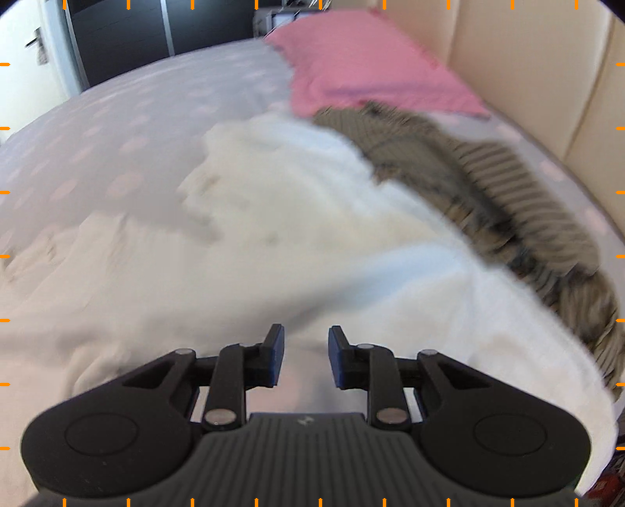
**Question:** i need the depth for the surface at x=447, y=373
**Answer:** 77 mm.

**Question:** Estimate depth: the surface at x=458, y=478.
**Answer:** 36 mm.

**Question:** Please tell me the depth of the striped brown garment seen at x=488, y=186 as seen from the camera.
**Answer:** 262 mm.

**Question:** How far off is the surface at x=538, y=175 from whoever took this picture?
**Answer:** 443 mm.

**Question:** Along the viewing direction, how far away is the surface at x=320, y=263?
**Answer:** 288 mm.

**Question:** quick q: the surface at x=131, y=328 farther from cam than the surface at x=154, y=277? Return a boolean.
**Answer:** False

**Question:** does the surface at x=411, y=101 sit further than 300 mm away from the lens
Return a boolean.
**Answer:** True

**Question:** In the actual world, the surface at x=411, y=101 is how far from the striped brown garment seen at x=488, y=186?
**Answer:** 404 mm.

